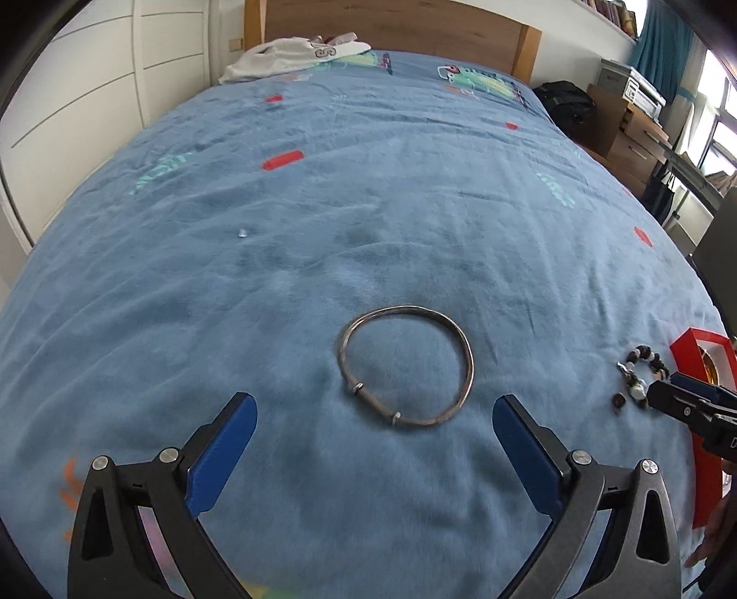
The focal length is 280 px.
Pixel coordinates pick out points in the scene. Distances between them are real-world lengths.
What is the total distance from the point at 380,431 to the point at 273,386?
54mm

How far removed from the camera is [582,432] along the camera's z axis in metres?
0.122

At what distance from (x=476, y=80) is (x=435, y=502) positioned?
1277mm

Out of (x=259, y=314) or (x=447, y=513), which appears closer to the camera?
(x=447, y=513)

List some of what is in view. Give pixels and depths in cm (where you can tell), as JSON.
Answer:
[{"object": "wooden headboard", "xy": [391, 24]}, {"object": "tiny clear bead", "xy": [243, 233]}, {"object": "white cloth", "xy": [285, 58]}, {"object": "bed", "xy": [368, 207], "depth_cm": 21.0}, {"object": "wooden desk", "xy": [626, 130]}, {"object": "thin silver bangle", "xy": [453, 332]}]

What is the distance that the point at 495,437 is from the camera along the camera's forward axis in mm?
123

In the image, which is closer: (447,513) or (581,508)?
(581,508)

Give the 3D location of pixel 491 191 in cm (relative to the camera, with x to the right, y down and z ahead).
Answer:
(12.1, -12.6, 25.5)

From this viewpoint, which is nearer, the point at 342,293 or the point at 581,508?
the point at 581,508

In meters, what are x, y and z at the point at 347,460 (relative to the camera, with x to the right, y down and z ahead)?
(-0.012, 0.064, 0.112)

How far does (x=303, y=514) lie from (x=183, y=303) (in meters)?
0.135

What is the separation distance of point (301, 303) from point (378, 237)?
7.3 centimetres

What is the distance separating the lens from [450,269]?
17.9 cm

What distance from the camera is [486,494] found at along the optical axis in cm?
10.7

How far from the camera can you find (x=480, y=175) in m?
0.275

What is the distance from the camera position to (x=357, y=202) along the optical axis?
0.699 ft

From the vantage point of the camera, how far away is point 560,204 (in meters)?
0.278

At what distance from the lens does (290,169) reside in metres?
0.241
